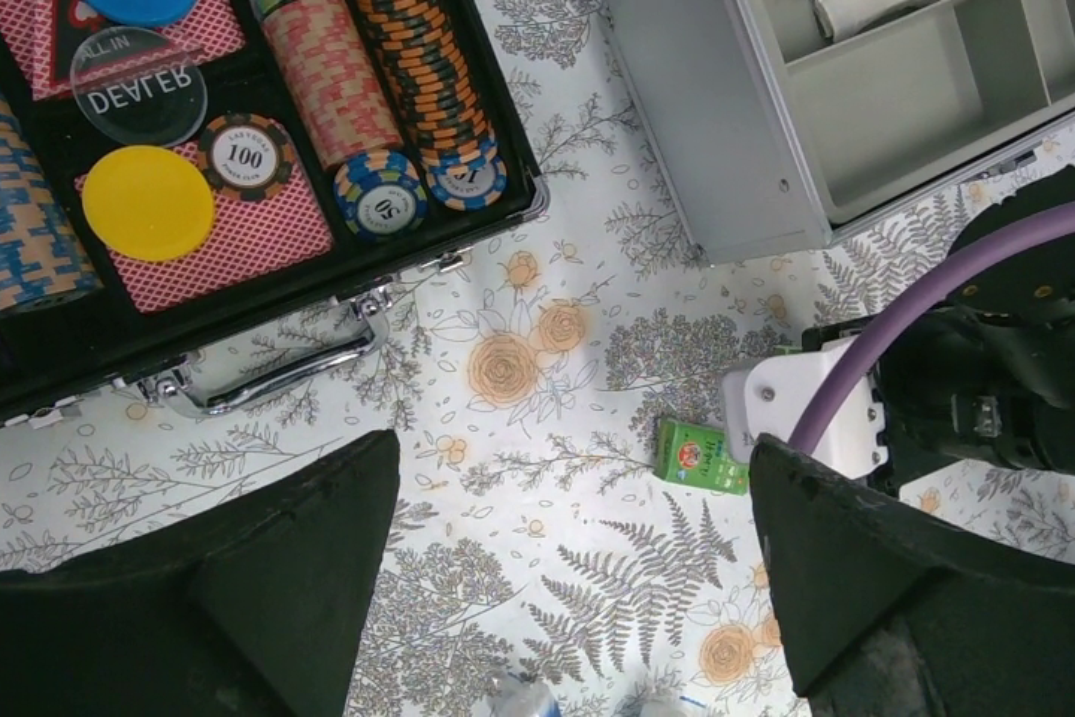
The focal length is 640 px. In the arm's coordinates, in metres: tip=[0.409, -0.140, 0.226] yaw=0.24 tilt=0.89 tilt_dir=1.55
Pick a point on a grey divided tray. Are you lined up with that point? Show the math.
Grey divided tray: at (796, 148)
Where the gripper would land, going straight down: (452, 391)
Gap right in the picture: about 0.126 m
Gap up in the picture: about 0.108 m
Picture right, in the arm's axes = (cos(yaw), sin(yaw)) = (cos(0.24), sin(0.24)) = (0.971, 0.238)
Picture up, in the arm's axes = (-sin(yaw), cos(yaw)) = (-0.238, 0.971)
Move = gap right * picture right + gap up * picture up = 0.126 * (0.971, 0.238) + 0.108 * (-0.238, 0.971) = (0.097, 0.135) m
Target = tip + move = (0.409, -0.140) + (0.097, 0.135) = (0.506, -0.005) m
Distance to move = sqrt(0.097^2 + 0.135^2) = 0.166 m
Lined up (within 0.02 m)? 0.166 >= 0.02, so no
